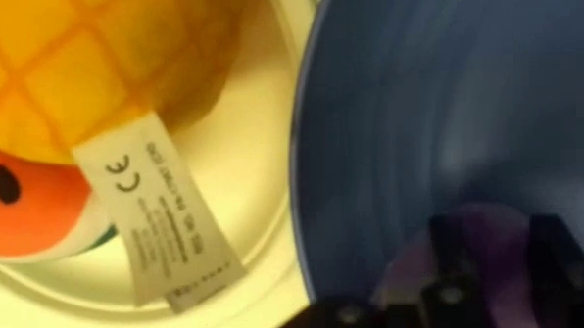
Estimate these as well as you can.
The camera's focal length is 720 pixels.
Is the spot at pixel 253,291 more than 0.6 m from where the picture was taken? no
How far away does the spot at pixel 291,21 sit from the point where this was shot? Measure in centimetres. 20.9 cm
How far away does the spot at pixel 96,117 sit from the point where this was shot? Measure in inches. 6.7 in
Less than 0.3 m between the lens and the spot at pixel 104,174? yes
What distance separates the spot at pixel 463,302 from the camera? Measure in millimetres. 122 mm
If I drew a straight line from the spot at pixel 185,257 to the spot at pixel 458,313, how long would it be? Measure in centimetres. 8.0 cm
